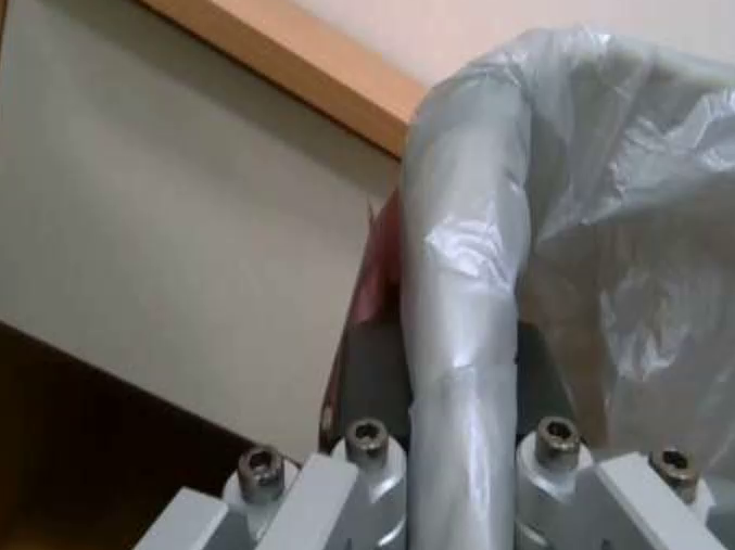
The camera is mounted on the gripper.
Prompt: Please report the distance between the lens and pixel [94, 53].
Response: ~24.5cm

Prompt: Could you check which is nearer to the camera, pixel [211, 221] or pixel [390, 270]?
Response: pixel [390, 270]

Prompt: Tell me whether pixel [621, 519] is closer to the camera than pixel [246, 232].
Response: yes

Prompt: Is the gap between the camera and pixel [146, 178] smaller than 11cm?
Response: no

